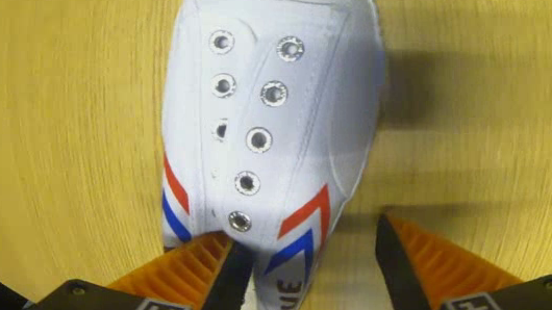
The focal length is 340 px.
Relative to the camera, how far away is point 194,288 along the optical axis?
104mm

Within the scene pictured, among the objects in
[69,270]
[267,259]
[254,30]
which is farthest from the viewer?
[69,270]

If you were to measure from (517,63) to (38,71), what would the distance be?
27.7cm

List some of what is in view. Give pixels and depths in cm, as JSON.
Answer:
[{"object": "table", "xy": [531, 118], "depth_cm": 12.7}]

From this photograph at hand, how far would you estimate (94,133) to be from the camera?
0.588 feet

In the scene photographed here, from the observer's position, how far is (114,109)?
0.557ft

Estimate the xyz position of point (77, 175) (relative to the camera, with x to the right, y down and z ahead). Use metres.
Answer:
(-0.126, 0.021, 0.192)

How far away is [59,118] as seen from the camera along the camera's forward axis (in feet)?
0.605

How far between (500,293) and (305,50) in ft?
0.360

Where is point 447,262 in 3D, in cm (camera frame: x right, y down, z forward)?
(5.8, 4.7, 10.6)

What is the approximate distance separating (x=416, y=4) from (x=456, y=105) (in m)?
0.055

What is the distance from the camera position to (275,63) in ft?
0.370

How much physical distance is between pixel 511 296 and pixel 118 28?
213mm

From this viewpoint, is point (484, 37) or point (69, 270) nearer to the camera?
point (484, 37)

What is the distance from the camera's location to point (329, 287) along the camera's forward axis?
17.5cm

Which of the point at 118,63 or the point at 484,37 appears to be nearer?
the point at 484,37

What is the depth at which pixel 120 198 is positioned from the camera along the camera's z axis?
18.2 centimetres

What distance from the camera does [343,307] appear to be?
0.582 feet
